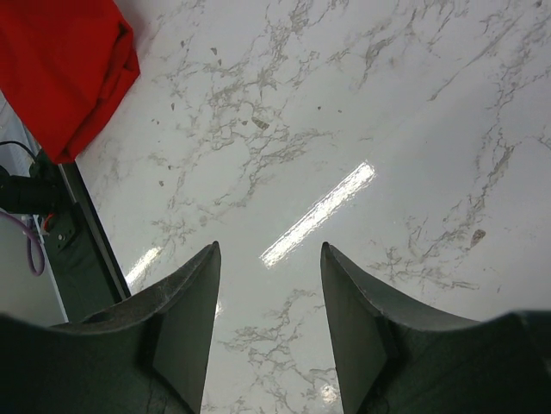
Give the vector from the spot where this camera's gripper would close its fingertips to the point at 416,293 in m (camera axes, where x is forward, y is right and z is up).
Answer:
(0.133, 0.122, -0.051)

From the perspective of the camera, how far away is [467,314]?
26.2cm

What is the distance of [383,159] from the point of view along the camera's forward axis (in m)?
0.30

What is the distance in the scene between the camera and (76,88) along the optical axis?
501 mm

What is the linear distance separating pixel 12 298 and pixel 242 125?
595mm

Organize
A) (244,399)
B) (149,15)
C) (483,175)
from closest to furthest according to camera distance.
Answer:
(483,175) → (244,399) → (149,15)

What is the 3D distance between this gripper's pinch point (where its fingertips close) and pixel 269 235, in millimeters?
212

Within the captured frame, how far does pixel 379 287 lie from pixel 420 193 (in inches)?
8.42

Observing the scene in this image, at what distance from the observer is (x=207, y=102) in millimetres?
421

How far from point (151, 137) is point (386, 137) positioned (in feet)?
1.05

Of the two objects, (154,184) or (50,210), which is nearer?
(154,184)

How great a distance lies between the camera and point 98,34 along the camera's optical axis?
18.53 inches

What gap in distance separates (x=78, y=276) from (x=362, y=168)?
47.4cm

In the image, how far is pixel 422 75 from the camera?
0.958ft

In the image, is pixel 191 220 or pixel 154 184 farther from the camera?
pixel 154 184

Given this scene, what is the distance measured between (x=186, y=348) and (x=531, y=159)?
0.908ft

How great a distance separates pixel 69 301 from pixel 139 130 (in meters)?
0.30

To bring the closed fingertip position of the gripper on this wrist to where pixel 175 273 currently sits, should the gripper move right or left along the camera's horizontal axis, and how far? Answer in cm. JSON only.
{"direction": "left", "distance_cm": 3.1}

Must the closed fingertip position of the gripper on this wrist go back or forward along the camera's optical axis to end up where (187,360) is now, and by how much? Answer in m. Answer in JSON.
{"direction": "back", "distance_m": 0.054}

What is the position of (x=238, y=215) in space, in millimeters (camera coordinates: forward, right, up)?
(383, -40, -8)

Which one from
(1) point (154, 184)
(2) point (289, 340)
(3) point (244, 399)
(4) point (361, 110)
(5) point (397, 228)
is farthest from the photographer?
(1) point (154, 184)

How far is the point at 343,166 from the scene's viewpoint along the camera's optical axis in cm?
32.3

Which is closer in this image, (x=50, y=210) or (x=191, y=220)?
(x=191, y=220)

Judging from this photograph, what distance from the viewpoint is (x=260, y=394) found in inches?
13.89

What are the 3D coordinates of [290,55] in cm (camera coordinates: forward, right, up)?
(36.3, 1.8, 16.4)

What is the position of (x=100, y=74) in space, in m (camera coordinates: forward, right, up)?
(0.487, -0.254, 0.194)

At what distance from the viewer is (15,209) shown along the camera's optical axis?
20.30 inches
